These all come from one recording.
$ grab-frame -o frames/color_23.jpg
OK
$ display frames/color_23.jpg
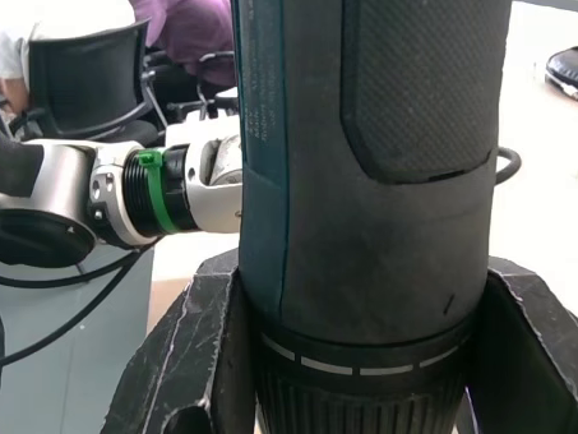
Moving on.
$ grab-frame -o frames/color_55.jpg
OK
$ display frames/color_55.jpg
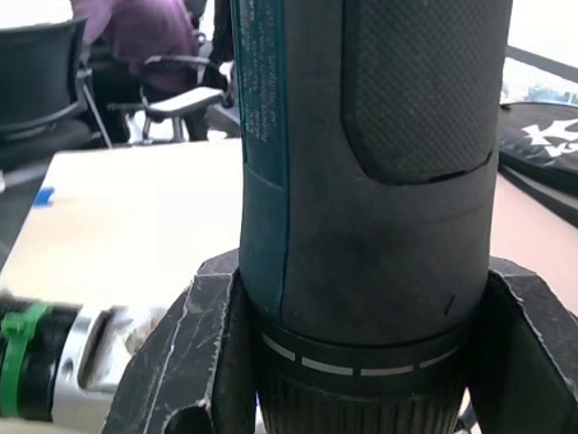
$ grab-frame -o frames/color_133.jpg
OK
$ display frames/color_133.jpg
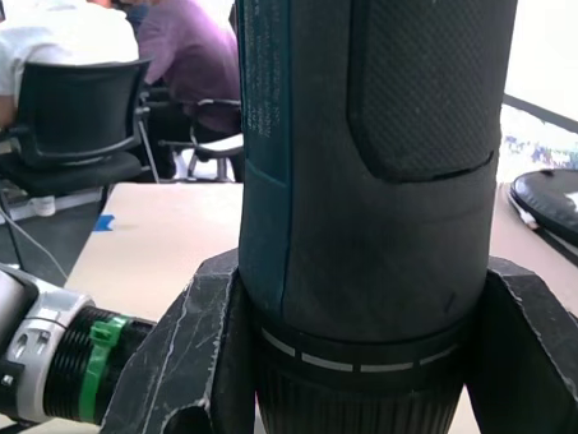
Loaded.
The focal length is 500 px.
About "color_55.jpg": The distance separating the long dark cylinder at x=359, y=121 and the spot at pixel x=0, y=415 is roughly 24 centimeters.
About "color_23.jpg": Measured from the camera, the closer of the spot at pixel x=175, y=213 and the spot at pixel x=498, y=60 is the spot at pixel x=498, y=60.
